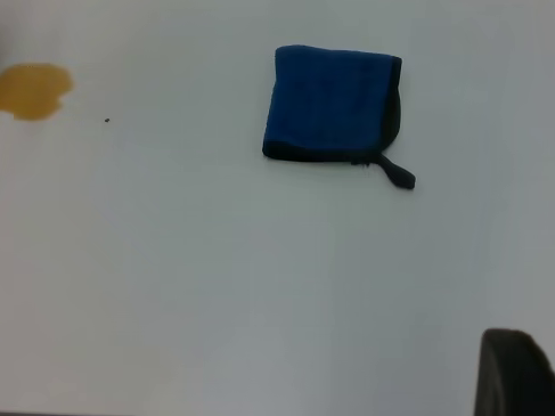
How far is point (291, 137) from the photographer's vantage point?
1.819ft

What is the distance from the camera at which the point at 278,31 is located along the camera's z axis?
0.63m

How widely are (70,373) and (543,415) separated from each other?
433 mm

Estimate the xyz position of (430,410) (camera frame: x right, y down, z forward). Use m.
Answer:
(0.101, 0.134, 0.460)

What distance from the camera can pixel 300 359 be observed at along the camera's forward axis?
48.0 cm

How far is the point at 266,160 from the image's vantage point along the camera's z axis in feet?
1.85

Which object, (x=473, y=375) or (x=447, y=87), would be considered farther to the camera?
(x=447, y=87)

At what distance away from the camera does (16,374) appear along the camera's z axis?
0.48 meters

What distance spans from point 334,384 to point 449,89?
27.8 centimetres

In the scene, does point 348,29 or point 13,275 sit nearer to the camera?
point 13,275

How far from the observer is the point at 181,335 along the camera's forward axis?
491 mm

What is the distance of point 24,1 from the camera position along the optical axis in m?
0.66

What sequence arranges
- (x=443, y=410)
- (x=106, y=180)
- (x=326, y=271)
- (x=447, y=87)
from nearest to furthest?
(x=443, y=410), (x=326, y=271), (x=106, y=180), (x=447, y=87)

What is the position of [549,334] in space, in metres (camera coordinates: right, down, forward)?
(0.190, 0.088, 0.484)

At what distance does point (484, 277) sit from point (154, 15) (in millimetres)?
379

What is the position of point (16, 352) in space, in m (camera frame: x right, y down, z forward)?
(-0.179, 0.099, 0.489)

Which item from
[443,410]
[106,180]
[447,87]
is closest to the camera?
[443,410]

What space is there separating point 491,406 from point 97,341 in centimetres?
41.7

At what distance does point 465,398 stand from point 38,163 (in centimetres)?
37.1

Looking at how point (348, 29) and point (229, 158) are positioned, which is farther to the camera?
point (348, 29)

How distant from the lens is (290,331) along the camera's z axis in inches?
19.28

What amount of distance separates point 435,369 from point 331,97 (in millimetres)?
234

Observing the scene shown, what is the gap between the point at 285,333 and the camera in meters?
0.49
